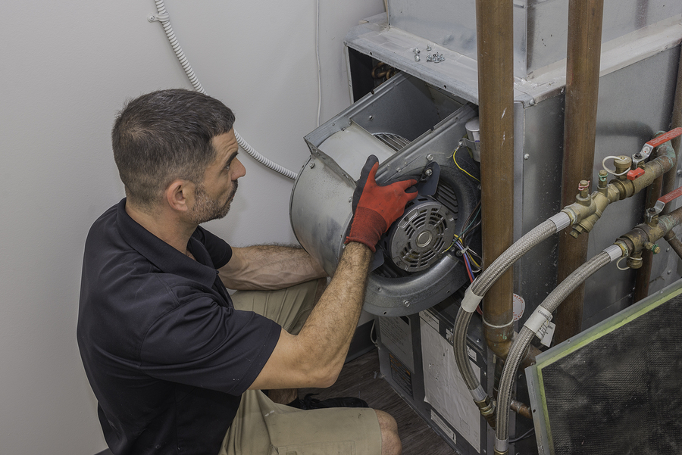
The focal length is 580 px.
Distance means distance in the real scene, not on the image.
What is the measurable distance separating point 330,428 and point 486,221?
1.91 ft

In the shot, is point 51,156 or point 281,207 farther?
point 281,207

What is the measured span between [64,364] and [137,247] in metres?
0.53

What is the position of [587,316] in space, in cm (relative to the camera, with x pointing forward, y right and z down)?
(128, 54, 20)

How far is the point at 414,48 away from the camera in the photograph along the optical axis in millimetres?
1167

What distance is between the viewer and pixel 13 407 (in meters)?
1.38

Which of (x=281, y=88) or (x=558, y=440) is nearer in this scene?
(x=558, y=440)

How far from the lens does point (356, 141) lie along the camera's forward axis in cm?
114

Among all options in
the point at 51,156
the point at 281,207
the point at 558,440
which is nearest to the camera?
the point at 558,440

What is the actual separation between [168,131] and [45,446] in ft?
3.17

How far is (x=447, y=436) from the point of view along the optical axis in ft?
5.07

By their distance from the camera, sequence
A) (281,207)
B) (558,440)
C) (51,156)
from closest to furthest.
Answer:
(558,440) < (51,156) < (281,207)

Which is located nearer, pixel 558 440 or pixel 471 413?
pixel 558 440

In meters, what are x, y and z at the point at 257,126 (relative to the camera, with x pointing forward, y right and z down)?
(1.38, -0.20, -0.24)

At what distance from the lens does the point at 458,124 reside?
3.45 feet

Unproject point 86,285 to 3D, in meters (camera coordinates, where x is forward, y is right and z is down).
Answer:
(1.09, -0.48, 0.11)

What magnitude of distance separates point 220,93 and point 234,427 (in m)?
0.74

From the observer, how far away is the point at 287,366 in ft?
3.34

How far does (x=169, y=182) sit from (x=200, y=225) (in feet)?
1.12

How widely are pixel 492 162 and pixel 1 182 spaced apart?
0.95m

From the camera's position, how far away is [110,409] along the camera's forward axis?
1.09 m

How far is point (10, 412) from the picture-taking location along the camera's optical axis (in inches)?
54.4

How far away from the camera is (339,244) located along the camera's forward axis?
1083mm
